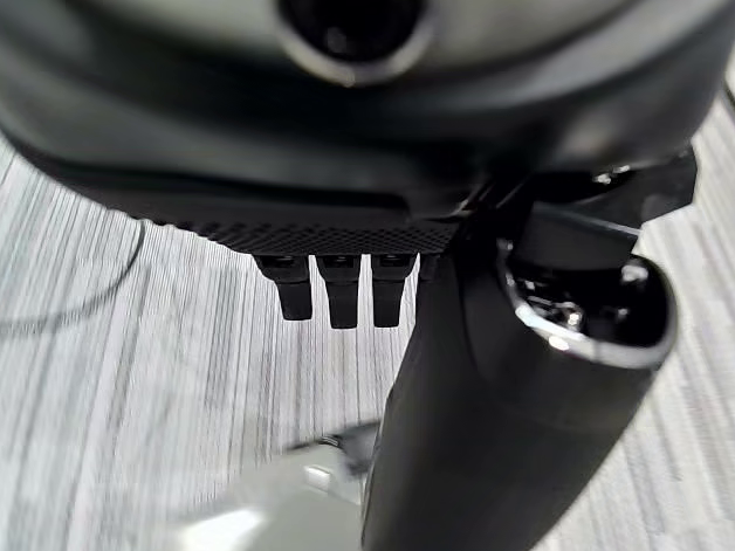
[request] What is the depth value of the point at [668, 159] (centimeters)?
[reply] 6.5
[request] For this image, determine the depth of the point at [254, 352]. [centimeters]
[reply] 63.0
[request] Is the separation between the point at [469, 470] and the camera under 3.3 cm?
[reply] No
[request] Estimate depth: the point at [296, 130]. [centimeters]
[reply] 5.4
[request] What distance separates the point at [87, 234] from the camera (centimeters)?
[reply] 69.9
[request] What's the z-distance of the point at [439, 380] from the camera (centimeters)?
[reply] 7.9
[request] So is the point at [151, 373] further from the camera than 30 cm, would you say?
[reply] Yes
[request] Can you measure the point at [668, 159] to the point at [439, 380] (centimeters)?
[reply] 6.2
